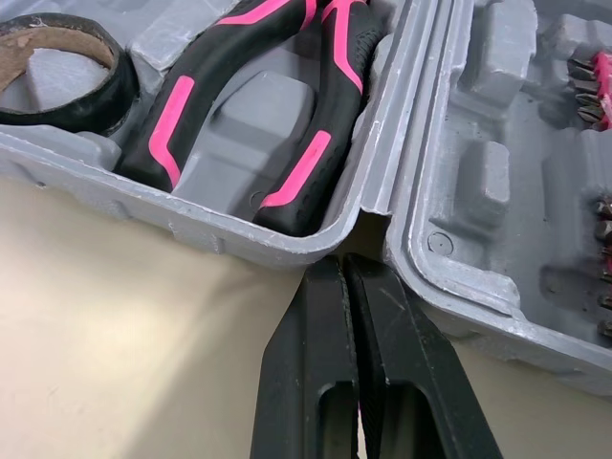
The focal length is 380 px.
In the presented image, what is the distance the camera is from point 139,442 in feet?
0.281

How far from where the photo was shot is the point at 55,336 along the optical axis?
9.4 centimetres

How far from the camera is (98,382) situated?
0.297ft

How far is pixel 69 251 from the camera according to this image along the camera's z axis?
0.337 feet

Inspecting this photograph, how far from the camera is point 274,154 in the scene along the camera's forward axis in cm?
10.9

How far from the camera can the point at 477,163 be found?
0.372 feet

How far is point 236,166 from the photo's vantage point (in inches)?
4.23

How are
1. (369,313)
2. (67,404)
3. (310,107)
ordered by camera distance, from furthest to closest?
(310,107) → (67,404) → (369,313)

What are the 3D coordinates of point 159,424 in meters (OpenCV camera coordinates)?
(-0.036, 0.046, 0.088)

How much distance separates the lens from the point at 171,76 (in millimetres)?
96

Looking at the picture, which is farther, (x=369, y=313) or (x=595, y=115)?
(x=595, y=115)

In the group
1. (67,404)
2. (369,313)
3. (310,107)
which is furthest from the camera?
(310,107)

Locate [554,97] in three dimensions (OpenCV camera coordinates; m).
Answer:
(0.097, -0.052, 0.148)

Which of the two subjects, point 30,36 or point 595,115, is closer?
point 30,36

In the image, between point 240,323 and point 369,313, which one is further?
point 240,323

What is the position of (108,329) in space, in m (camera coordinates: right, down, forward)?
(-0.052, 0.026, 0.096)

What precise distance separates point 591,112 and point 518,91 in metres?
0.026

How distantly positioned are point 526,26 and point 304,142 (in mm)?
106

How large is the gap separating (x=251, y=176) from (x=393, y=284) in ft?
0.178

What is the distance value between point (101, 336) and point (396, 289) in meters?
0.076

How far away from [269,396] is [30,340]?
7.4 centimetres

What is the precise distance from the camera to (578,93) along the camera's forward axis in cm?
14.5

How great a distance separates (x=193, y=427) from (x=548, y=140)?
0.144 metres
